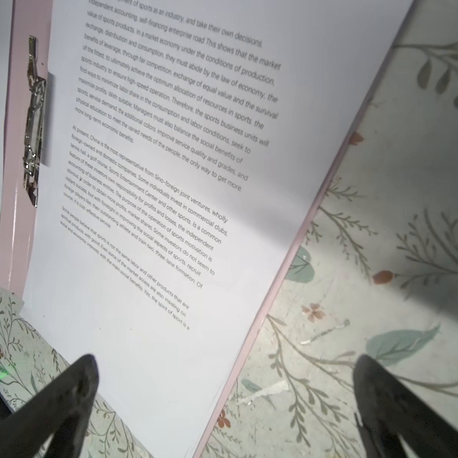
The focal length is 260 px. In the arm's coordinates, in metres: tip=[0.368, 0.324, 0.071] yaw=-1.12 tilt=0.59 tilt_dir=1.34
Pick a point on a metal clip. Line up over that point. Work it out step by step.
Metal clip: at (37, 83)
Going straight down, the gripper lands at: (271, 307)
Error right in the image: about -0.179 m
Error up in the image: about 0.137 m
Image right, in the arm's axes = (cos(yaw), sin(yaw)) = (cos(-1.12), sin(-1.12)) = (0.436, -0.900)
Image up, in the arm's axes = (-sin(yaw), cos(yaw)) = (0.900, 0.436)
Move = error right * image right + error up * image up = -0.179 * (0.436, -0.900) + 0.137 * (0.900, 0.436) = (0.045, 0.221) m
New position = tip + move = (0.368, 0.324) + (0.045, 0.221) = (0.413, 0.545) m
Length of the move = sqrt(0.045^2 + 0.221^2) = 0.226 m
Lined up before moving (within 0.02 m)? 0.226 >= 0.02, so no
